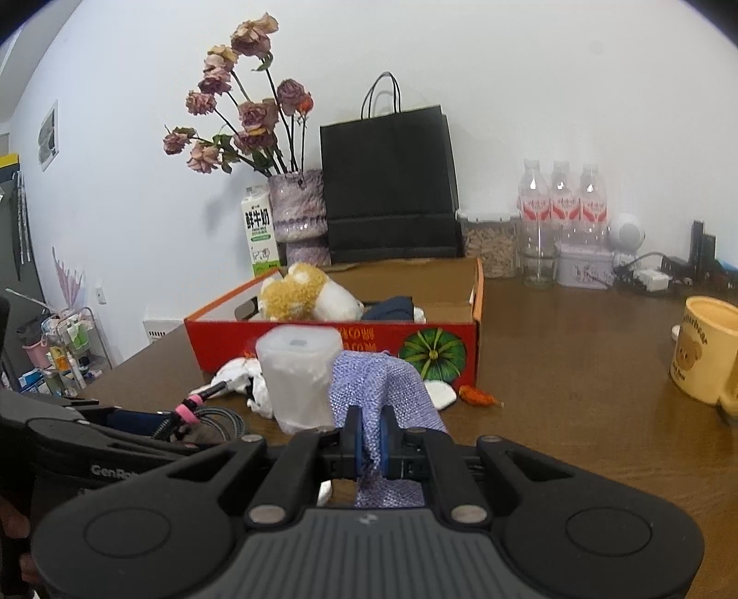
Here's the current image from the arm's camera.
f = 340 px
Q: For the surface at <308, 73> and the surface at <167, 180>, which is farther from the camera? Reply in plain English.
A: The surface at <167, 180> is more distant.
Q: Estimate the distance between the camera and the surface at <196, 192>. Reply in plain English.
A: I'd say 87.9 cm.
Q: distance from camera to the surface at <81, 386>? Reply in plain English.
A: I'd estimate 134.9 cm.
Q: So how far away from us is the surface at <348, 437> in this picture? Reply in plain English.
A: Roughly 10.2 cm from the viewpoint.
